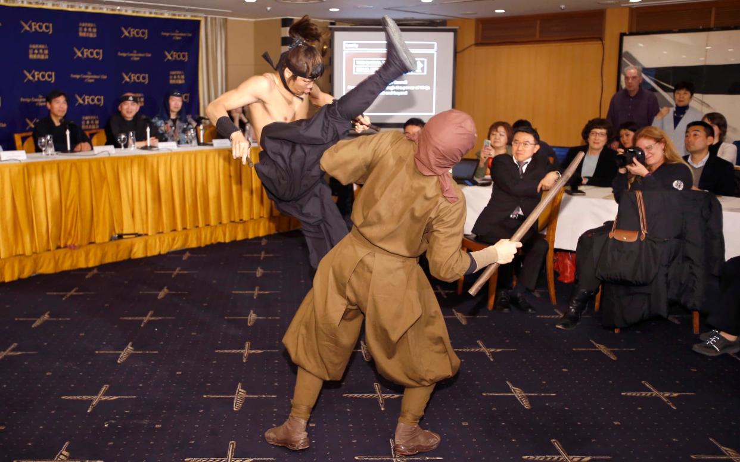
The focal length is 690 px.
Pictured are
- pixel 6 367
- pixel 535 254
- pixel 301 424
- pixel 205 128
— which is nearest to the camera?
pixel 301 424

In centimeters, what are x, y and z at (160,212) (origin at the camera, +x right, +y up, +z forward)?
(-176, 16, 575)

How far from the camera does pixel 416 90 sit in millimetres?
8406

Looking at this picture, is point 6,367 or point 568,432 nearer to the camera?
point 568,432

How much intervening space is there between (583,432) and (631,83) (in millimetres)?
5244

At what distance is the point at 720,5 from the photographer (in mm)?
7738

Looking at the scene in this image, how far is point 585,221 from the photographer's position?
4.73 m

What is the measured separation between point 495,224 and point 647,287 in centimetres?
100

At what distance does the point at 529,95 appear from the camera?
971cm

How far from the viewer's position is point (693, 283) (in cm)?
402

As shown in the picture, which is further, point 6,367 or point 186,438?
point 6,367

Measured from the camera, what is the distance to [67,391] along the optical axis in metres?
3.24

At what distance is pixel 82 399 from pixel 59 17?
582cm

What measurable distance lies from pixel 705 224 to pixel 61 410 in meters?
3.56

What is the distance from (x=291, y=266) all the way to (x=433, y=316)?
10.3ft

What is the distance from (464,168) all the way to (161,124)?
16.8 feet

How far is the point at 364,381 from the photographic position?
342 cm

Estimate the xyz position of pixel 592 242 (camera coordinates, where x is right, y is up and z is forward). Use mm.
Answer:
(1369, -68, 4215)

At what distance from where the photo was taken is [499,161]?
4.45 metres

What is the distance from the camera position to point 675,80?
8148 millimetres

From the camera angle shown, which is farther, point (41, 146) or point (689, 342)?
point (41, 146)

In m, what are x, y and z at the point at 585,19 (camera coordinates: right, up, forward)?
(2.82, 2.77, 8.95)

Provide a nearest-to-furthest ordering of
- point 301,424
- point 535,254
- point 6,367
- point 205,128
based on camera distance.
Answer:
point 301,424, point 6,367, point 535,254, point 205,128
